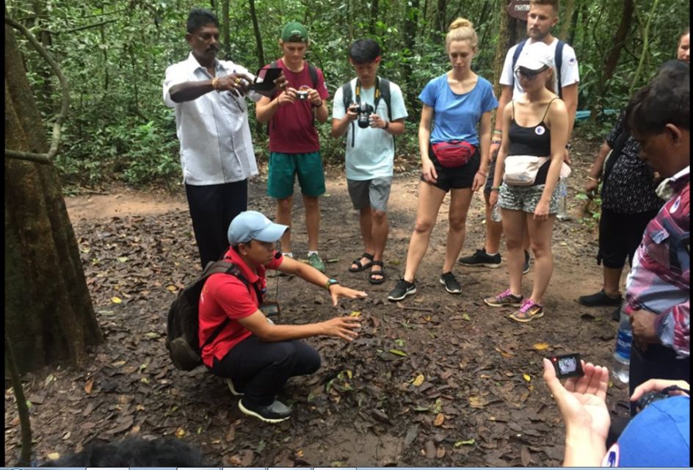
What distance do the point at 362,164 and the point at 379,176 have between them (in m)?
0.19

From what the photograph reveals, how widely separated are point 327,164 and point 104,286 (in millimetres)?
5212

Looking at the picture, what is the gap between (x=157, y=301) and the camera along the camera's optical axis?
418 centimetres

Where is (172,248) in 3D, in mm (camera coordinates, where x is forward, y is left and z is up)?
(5410, 1901, -148)

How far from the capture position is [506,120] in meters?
3.58

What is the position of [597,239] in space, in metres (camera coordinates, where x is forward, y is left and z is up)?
(5.42, -2.74, -0.04)

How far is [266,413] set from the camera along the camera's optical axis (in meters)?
2.83

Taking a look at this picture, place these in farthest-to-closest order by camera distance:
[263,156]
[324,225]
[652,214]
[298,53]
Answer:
[263,156], [324,225], [298,53], [652,214]

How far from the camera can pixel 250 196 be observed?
7.41 m

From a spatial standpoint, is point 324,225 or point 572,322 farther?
point 324,225

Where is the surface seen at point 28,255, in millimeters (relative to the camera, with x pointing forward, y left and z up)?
(2910, 1862, -123)

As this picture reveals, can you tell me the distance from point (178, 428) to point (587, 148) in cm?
907

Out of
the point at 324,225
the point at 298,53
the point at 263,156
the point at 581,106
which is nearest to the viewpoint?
the point at 298,53

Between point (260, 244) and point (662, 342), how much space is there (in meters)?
1.94

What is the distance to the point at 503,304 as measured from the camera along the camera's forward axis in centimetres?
396

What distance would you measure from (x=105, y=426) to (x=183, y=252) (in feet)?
8.82

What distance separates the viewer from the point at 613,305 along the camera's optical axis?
3951 millimetres

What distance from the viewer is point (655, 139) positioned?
171cm

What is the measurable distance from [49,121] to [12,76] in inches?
23.3

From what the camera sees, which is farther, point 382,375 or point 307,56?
point 307,56

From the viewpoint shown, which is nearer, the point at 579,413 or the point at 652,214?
the point at 579,413

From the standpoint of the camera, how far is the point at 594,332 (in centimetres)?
363

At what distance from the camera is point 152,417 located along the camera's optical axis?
9.43 feet
